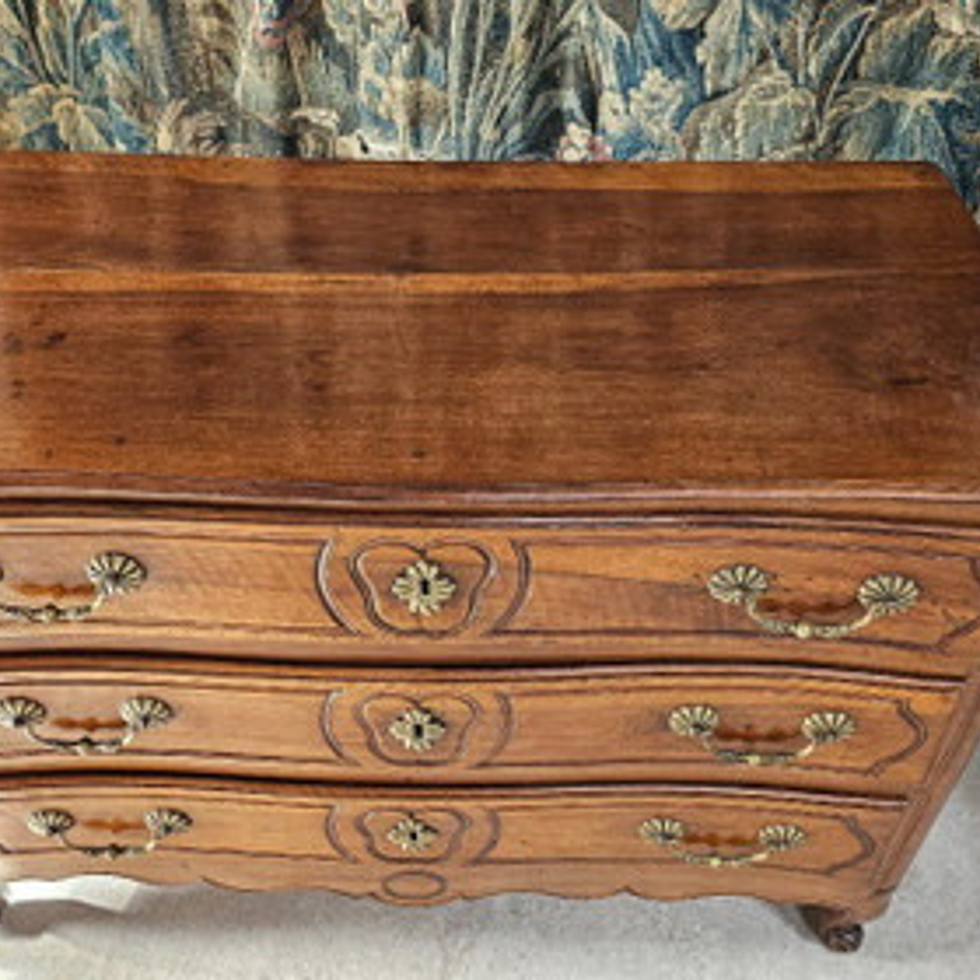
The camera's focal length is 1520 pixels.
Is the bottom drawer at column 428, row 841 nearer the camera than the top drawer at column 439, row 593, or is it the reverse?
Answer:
top drawer
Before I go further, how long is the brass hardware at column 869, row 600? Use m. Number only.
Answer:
0.19
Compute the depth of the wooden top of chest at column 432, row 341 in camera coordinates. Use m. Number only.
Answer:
1.48
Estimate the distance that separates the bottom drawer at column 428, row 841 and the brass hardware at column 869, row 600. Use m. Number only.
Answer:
0.59
